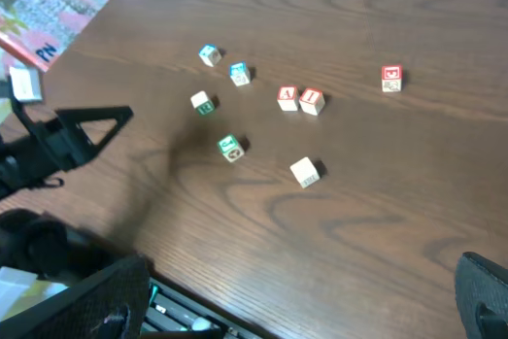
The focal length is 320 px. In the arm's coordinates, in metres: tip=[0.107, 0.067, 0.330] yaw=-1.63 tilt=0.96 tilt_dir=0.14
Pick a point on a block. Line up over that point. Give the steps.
Block: pixel (303, 168)
Spot straight below the gripper: (374, 322)
Gap right in the picture ≈ -0.082 m
Gap up in the picture ≈ 0.206 m
Picture right, in the arm's axes = (cos(yaw), sin(yaw)) = (cos(-1.63), sin(-1.63)) = (-0.059, -0.998)
Picture up, in the arm's axes = (-sin(yaw), cos(yaw)) = (0.998, -0.059)
Move = gap right × picture right + gap up × picture up = -0.082 × (-0.059, -0.998) + 0.206 × (0.998, -0.059) = (0.210, 0.070) m
Target = tip + move = (0.107, 0.067) + (0.210, 0.070) = (0.317, 0.137) m
Length of the move = √(0.210² + 0.070²) = 0.221 m
Lined up to begin with (within 0.02 m)? 0.221 ≥ 0.02, so no
